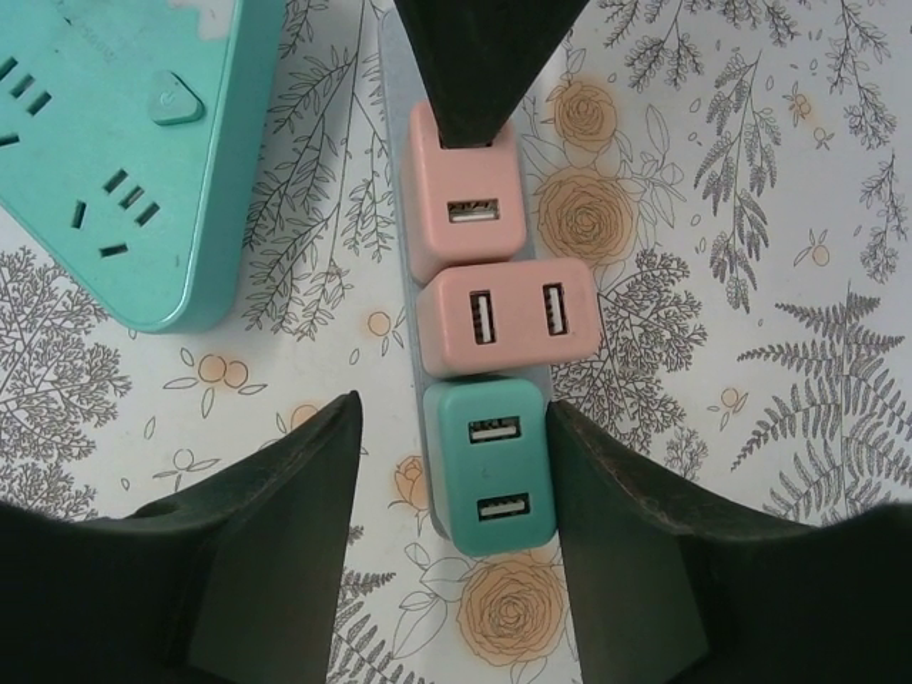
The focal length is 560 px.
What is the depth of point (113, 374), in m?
0.185
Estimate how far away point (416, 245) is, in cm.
13.9
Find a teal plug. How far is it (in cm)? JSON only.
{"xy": [492, 463], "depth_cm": 12.9}
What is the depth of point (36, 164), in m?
0.156
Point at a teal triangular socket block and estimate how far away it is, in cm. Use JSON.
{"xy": [128, 143], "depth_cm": 15.6}
